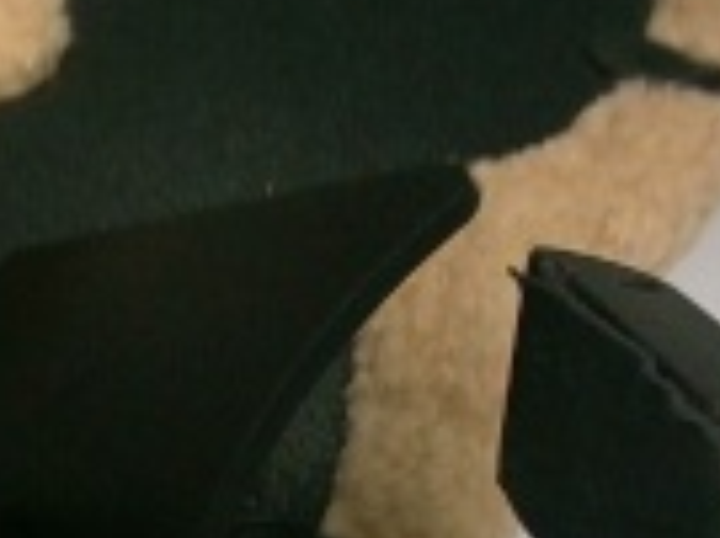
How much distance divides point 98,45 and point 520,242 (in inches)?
2.79

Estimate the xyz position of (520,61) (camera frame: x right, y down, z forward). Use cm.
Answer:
(2.2, -3.0, 17.4)

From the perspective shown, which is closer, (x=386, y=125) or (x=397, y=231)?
(x=397, y=231)

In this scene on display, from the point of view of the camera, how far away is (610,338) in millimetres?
89

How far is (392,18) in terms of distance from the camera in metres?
0.178

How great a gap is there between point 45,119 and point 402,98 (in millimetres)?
51

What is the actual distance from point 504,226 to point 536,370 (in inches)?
2.09

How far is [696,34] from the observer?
0.578 ft

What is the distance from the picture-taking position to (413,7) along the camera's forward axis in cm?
18.0

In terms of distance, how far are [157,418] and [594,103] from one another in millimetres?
88

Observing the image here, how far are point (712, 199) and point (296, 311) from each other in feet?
0.271

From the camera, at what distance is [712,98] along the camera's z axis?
168 millimetres

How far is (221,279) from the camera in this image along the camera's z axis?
4.36 inches

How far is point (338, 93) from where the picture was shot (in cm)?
16.9

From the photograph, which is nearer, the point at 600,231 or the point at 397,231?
the point at 397,231

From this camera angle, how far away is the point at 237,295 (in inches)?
4.27

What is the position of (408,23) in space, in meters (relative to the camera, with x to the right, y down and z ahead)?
(0.006, -0.036, 0.178)

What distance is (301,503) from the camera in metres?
0.129

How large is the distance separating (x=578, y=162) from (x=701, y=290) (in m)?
0.038

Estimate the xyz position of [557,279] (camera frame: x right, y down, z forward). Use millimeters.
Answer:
(15, 1, 99)
